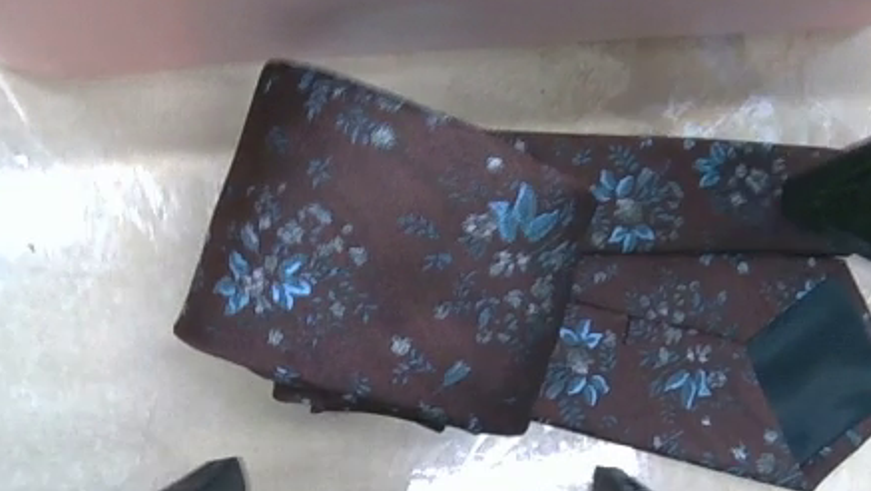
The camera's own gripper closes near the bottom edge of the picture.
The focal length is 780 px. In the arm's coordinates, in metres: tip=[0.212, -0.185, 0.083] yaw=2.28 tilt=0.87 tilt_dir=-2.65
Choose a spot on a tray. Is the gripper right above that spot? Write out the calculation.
Tray: at (407, 0)
Spot straight below the gripper: (358, 443)
Error right in the picture ≈ 0.000 m
Error up in the picture ≈ 0.100 m
Picture right, in the arm's axes = (cos(yaw), sin(yaw)) = (cos(2.28), sin(2.28)) = (-0.651, 0.759)
Picture up, in the arm's axes = (-sin(yaw), cos(yaw)) = (-0.759, -0.651)
Move = error right × picture right + error up × picture up = 0.000 × (-0.651, 0.759) + 0.100 × (-0.759, -0.651) = (-0.076, -0.065) m
Goal = tip + move = (0.212, -0.185) + (-0.076, -0.065) = (0.136, -0.250) m
Length of the move = √((-0.076)² + (-0.065)²) = 0.100 m
Lined up (within 0.02 m)? 0.100 ≥ 0.02, so no
